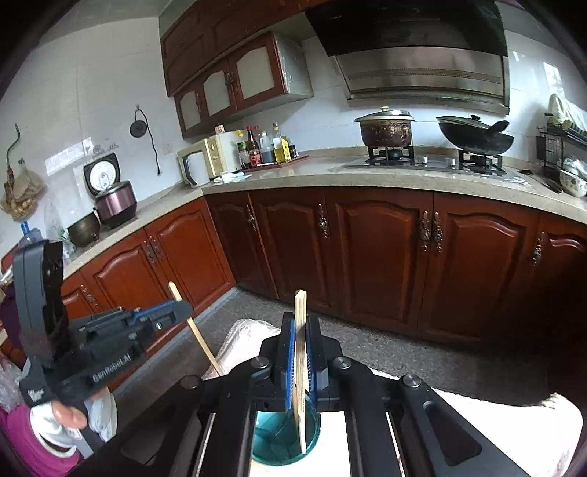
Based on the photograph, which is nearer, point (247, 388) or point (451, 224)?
point (247, 388)

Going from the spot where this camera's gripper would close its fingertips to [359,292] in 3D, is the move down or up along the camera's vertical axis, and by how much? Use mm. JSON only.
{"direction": "down", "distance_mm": 117}

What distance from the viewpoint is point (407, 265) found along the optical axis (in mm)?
764

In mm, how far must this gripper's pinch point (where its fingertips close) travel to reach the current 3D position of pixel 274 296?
1249

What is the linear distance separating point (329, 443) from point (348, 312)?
0.815m

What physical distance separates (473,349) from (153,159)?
2.333m

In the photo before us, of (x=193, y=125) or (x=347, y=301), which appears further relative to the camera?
(x=193, y=125)

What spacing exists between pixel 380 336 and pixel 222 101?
164.7 cm

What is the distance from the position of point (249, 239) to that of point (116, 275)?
0.751 m

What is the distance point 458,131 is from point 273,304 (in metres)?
1.354

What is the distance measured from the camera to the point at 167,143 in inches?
54.57

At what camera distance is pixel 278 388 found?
7.1cm

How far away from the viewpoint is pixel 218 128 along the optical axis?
1223 mm

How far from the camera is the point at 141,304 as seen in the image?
3.245 feet

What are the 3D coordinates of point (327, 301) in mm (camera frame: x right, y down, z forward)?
(155, 216, 1121)

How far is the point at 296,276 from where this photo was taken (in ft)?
3.775

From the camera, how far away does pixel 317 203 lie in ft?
2.781

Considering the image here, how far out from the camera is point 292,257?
42.91 inches

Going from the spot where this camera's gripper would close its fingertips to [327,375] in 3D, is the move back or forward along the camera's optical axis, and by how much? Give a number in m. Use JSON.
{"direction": "back", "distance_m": 0.054}

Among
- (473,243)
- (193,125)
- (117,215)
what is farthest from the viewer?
(193,125)

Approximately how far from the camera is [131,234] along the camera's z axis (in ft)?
2.943

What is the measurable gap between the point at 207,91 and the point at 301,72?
0.650 m

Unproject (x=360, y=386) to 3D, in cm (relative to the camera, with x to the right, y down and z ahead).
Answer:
(2.1, 4.3, 6.5)

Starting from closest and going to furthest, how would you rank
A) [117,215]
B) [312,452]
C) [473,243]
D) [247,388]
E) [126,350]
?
[247,388], [126,350], [312,452], [473,243], [117,215]

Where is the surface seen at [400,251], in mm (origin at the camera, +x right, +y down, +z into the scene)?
(375, -25, 755)

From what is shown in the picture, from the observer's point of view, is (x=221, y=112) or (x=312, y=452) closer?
(x=312, y=452)

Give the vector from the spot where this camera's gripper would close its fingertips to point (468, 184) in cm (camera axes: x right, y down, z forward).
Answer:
(48.9, -24.9, 35.3)
